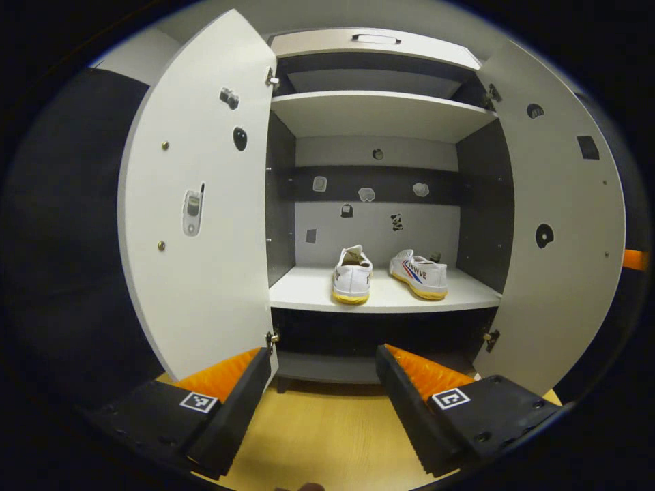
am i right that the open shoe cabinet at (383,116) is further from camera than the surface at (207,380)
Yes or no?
yes

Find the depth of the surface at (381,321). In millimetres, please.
606 millimetres

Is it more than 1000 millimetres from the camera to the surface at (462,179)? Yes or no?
no

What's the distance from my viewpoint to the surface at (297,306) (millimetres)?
360 millimetres

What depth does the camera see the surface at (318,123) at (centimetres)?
48.2 centimetres

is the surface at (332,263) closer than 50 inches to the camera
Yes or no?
yes

